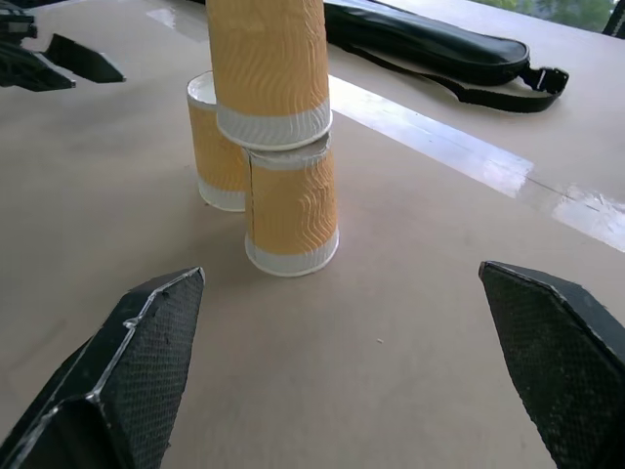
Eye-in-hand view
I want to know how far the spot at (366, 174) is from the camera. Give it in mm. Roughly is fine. 325 mm
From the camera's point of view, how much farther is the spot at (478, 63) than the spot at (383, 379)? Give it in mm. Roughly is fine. 207 mm
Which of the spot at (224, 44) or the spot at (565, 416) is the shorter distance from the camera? the spot at (565, 416)
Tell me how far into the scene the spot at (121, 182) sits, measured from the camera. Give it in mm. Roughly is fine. 316 mm
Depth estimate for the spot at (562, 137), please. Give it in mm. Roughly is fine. 364 mm
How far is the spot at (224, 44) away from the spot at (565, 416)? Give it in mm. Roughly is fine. 186 mm
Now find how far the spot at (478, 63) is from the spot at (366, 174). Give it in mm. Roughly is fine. 210 mm
